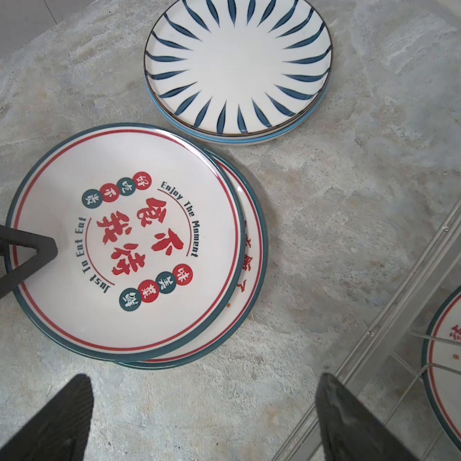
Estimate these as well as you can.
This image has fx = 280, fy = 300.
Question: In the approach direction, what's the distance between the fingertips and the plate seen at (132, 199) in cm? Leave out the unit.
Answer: 19.0

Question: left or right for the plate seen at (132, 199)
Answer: left

